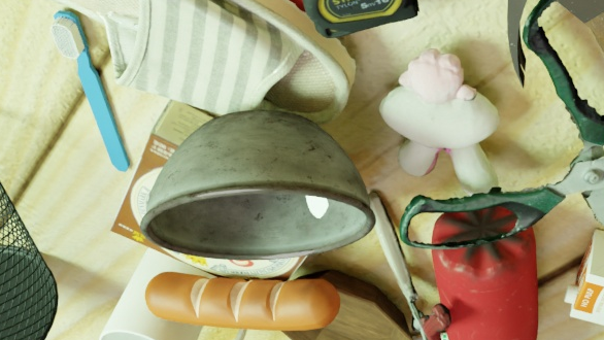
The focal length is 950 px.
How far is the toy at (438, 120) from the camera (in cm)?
60.6
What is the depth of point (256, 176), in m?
0.57
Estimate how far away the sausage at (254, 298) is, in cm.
74.1
